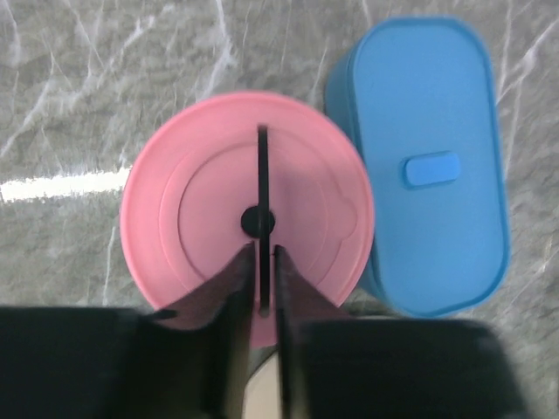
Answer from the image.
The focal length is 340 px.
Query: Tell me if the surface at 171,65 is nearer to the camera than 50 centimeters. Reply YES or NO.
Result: YES
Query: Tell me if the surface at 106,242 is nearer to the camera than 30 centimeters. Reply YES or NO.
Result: YES
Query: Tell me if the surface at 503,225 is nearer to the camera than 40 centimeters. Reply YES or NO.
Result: YES
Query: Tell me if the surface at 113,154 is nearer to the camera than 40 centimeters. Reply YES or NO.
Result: YES
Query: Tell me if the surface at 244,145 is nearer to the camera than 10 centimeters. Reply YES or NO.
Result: NO
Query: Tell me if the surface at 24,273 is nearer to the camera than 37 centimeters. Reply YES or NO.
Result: YES
